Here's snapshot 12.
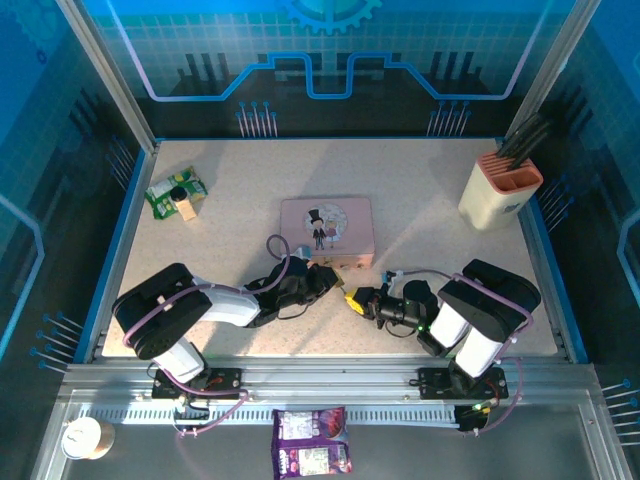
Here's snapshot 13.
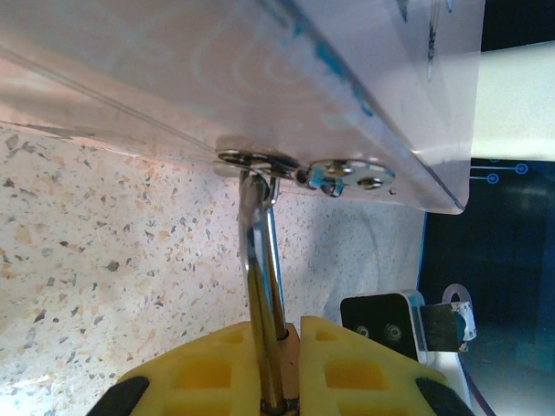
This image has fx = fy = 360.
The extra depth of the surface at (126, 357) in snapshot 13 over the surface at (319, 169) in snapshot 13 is 4.6 centimetres.
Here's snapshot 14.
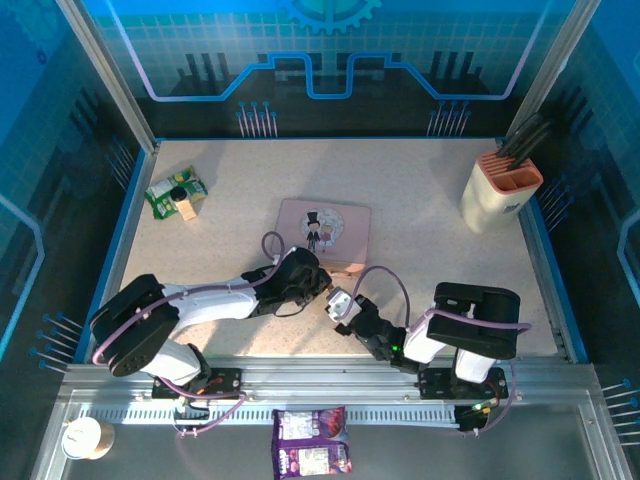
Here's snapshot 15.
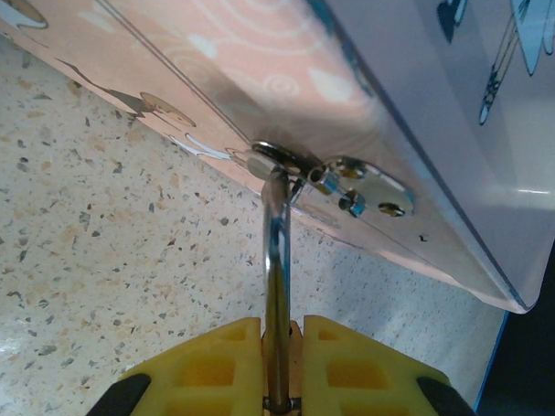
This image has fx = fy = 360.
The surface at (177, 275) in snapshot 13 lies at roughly 13.2 centimetres from the camera.
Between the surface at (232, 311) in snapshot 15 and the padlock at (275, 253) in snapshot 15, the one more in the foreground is the padlock at (275, 253) in snapshot 15.
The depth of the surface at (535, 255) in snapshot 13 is 55.6 centimetres.
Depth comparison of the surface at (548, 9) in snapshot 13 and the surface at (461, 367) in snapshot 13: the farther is the surface at (548, 9) in snapshot 13.
